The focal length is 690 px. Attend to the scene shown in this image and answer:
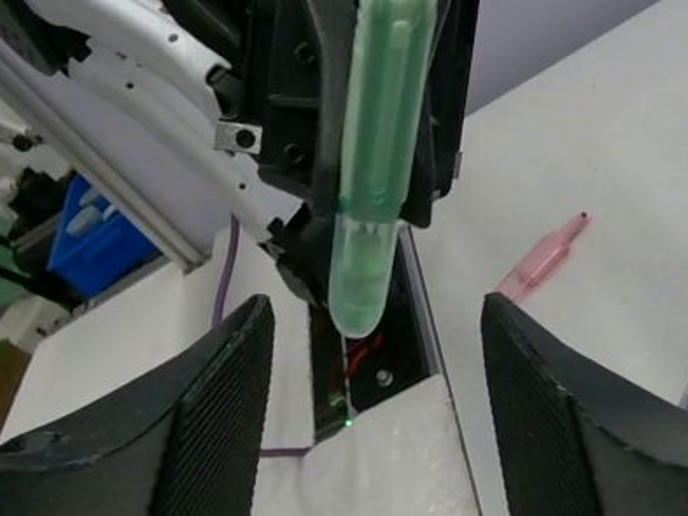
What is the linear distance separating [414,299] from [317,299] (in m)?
0.089

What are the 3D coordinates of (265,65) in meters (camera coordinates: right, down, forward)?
(-0.024, -0.058, 0.206)

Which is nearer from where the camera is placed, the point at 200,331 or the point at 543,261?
the point at 543,261

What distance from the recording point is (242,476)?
0.381 ft

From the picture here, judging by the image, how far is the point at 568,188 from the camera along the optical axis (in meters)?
0.607

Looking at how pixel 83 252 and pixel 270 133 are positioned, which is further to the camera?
pixel 83 252

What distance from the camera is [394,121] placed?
121 mm

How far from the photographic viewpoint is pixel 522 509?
10.6cm

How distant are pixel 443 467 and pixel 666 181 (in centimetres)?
28.9

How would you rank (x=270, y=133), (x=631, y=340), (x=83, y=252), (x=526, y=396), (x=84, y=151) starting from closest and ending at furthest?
(x=526, y=396) < (x=270, y=133) < (x=631, y=340) < (x=84, y=151) < (x=83, y=252)

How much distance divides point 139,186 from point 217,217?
107 millimetres

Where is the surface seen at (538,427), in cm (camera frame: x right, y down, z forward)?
(2.6, 2.3, 9.3)

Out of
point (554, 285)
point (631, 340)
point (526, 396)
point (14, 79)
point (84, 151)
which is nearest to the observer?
point (526, 396)

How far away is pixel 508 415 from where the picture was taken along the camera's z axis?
0.380 ft

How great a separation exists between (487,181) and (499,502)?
33.4 cm

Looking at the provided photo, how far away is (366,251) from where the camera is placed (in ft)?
0.455

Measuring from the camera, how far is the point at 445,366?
557mm

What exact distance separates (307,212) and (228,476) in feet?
1.448

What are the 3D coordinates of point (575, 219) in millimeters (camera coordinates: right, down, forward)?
(194, -32, 567)

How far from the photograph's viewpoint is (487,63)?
2.609ft

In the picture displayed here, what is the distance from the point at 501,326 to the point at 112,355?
0.833 metres

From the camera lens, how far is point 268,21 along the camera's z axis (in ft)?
0.670

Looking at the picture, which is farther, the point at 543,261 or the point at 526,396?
the point at 543,261
